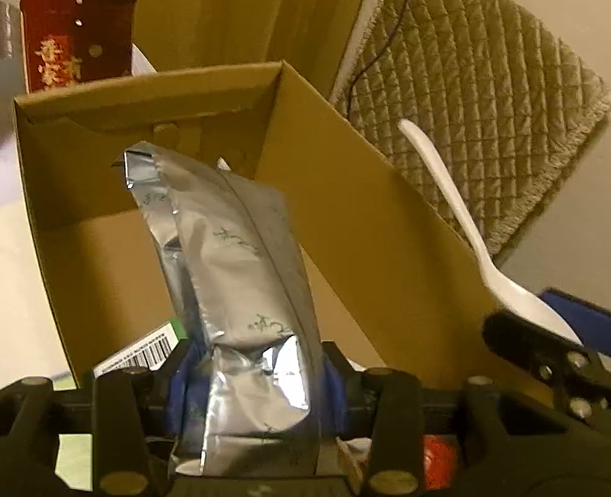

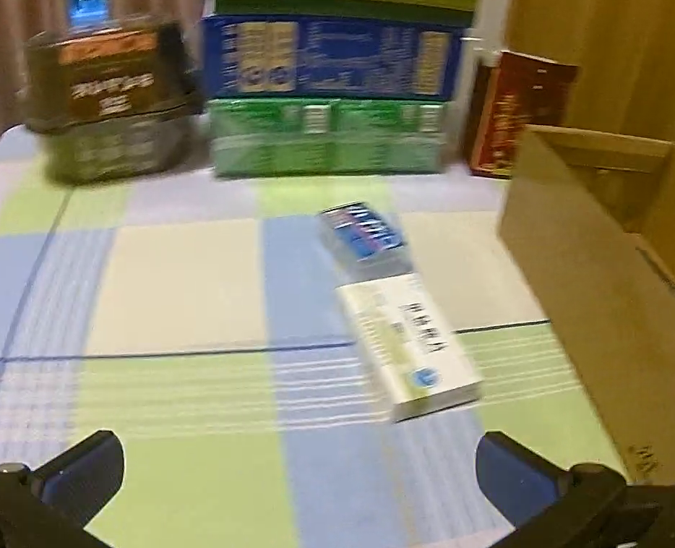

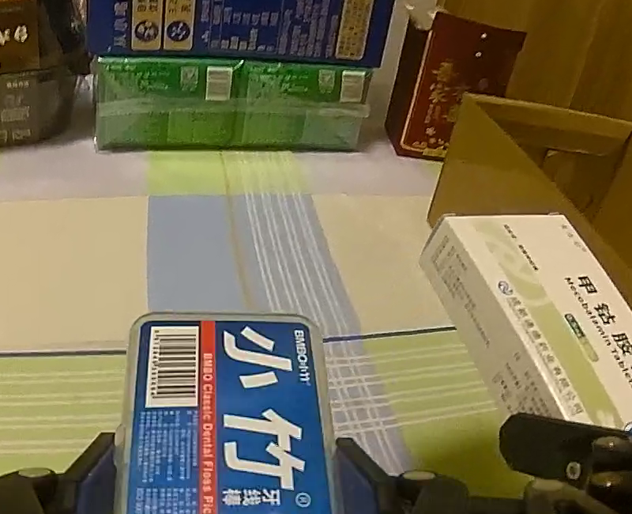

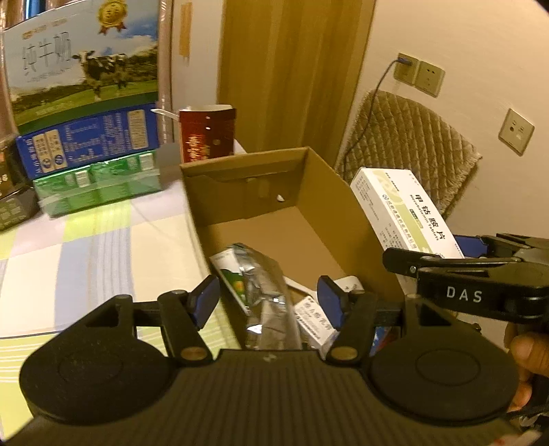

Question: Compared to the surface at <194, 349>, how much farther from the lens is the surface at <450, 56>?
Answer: 0.395m.

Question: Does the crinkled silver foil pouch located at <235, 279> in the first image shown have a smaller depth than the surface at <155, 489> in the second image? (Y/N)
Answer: Y.

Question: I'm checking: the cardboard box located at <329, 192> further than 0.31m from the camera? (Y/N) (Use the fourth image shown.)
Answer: Y.

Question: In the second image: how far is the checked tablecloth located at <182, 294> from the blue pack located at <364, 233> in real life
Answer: 0.170m.

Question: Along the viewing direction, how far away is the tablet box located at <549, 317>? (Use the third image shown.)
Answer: 0.194m.

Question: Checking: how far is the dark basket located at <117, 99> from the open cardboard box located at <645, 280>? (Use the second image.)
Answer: 0.503m.

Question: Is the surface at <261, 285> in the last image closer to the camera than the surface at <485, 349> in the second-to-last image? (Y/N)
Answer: N.

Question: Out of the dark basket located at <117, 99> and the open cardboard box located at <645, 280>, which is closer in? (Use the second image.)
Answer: The open cardboard box.

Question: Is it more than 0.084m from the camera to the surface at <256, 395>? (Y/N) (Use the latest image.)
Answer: N.

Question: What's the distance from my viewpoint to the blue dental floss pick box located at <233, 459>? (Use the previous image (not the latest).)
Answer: 0.129m.

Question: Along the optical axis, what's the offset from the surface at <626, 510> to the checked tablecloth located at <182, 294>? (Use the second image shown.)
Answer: 0.370m.

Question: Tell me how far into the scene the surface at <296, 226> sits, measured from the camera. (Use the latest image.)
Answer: 0.456m.

